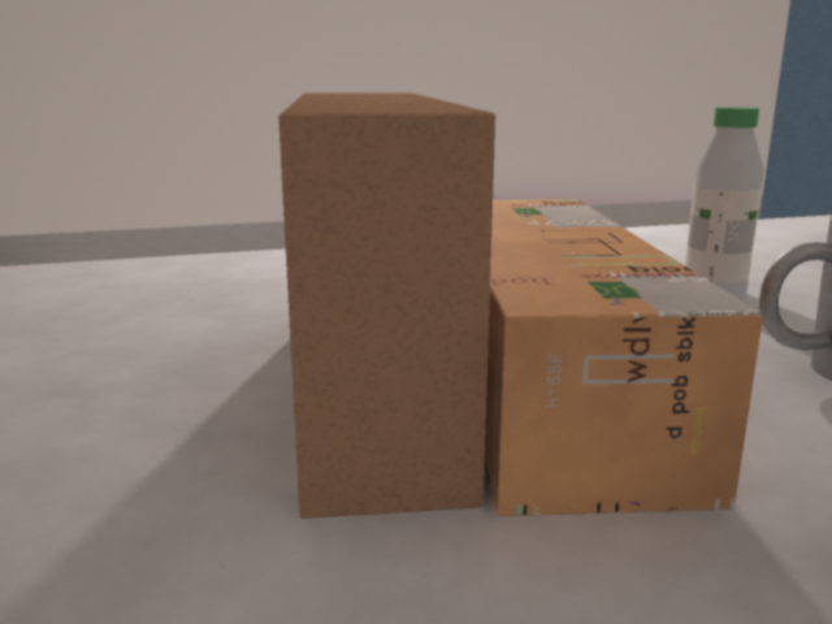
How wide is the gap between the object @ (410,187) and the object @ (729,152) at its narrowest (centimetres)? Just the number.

21.9

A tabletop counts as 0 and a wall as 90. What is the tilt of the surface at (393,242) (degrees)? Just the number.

90

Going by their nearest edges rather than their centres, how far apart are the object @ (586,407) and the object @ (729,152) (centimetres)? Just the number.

11.0

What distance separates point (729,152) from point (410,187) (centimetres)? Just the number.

37.2

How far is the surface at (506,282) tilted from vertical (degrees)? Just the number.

90

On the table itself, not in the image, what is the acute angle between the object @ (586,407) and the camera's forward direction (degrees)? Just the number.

3

